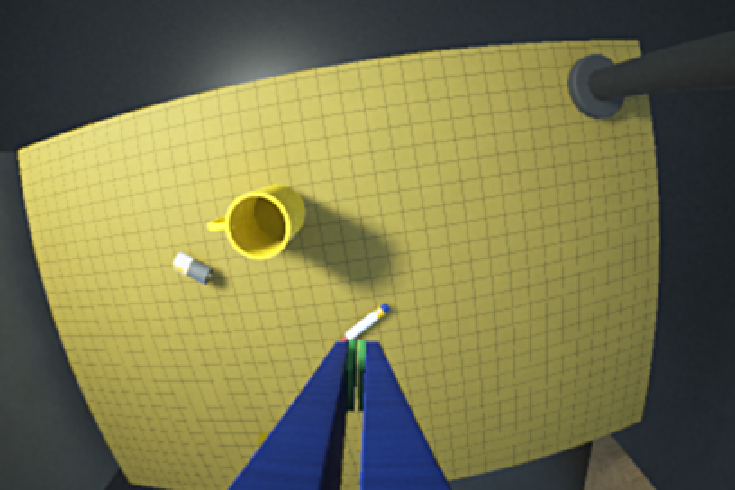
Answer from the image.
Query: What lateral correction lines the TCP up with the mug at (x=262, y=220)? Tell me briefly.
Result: Roughly 13.8 cm to the left.
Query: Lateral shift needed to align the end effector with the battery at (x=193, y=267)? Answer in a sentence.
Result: It's 23.2 cm to the left.
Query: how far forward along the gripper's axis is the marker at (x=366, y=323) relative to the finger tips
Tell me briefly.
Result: 38.0 cm ahead.
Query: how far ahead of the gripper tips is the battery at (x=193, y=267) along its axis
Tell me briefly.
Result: 36.3 cm.
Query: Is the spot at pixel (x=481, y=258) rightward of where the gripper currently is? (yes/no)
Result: yes
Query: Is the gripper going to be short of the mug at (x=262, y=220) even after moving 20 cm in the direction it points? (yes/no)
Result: yes
